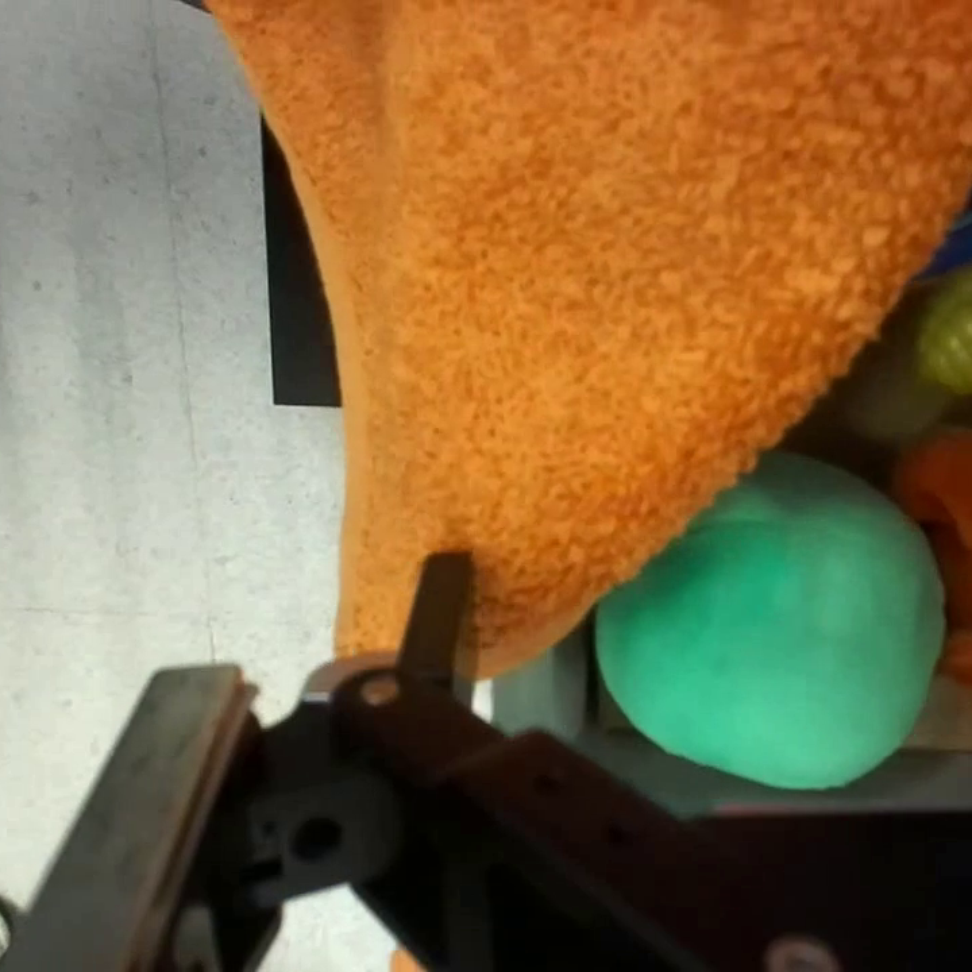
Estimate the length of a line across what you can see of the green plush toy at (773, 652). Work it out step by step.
Actual size ~ 6.5 cm
Edge pixels: (663, 749), (916, 527)
Size in the image = sqrt((916 - 663)**2 + (749 - 527)**2) = 337 px
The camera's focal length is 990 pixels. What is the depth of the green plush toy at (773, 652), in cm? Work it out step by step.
Depth = focal length * actual size / size in the image = 990 * 6.5 / 337 = 19.1 cm
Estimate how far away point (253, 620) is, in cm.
84.3
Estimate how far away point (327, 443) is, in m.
0.80
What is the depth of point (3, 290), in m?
0.84
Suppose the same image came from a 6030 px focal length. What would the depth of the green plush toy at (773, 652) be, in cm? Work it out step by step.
Depth = focal length * actual size / size in the image = 6030 * 6.5 / 337 = 116.3 cm
